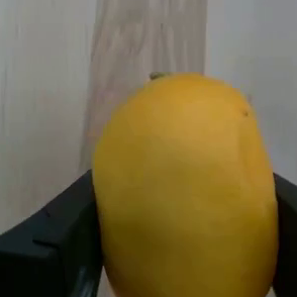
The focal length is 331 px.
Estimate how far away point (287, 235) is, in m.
0.08
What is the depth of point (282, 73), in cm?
13.7
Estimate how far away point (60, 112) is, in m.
0.13
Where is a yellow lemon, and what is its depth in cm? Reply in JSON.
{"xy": [184, 185], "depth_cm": 7.3}
